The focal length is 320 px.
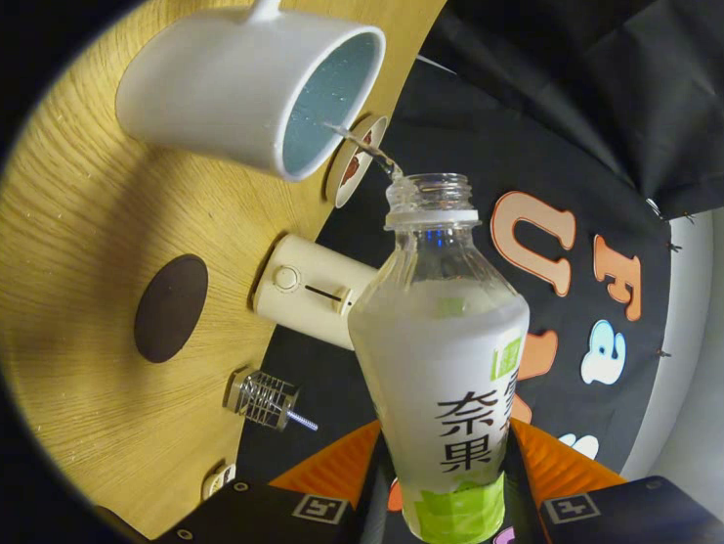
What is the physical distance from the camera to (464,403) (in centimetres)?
8.2

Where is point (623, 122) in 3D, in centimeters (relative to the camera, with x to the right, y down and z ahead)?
(83.4, -62.5, 70.6)

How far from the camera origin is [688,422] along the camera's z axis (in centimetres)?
109.9

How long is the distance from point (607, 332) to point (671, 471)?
1.963 meters

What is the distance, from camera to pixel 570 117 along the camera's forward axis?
2.614ft

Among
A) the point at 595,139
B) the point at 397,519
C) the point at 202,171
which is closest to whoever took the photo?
the point at 202,171

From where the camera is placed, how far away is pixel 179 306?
0.250m

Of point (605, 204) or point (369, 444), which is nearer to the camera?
point (369, 444)

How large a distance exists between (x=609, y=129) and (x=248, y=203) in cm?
115.6

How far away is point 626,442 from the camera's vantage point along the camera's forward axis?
0.755 m

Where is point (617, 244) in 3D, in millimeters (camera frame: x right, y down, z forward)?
(894, -131, 872)

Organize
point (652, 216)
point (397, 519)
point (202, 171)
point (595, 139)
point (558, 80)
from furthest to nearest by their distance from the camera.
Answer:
1. point (652, 216)
2. point (595, 139)
3. point (558, 80)
4. point (397, 519)
5. point (202, 171)

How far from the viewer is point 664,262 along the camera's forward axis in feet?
3.142

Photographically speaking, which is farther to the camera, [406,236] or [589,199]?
[589,199]

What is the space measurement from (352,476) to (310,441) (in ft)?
2.009

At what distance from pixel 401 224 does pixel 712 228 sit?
330.9 cm

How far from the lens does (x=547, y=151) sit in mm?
869

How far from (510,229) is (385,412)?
0.800 m

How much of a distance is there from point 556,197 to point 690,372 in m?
2.063

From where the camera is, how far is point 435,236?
91mm

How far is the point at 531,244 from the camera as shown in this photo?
2.552ft

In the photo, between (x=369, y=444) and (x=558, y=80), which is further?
(x=558, y=80)

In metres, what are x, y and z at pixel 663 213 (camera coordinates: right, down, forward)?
(1.390, -0.358, 0.994)
